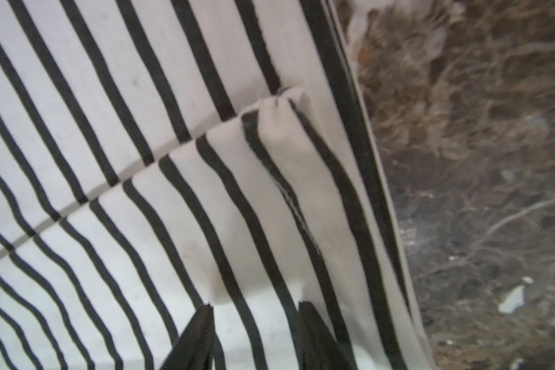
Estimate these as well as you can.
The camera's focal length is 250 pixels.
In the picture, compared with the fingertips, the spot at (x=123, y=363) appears lower.
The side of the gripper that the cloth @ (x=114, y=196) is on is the left.
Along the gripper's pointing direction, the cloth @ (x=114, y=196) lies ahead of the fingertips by 25 millimetres.
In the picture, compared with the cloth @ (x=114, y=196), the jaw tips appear lower.
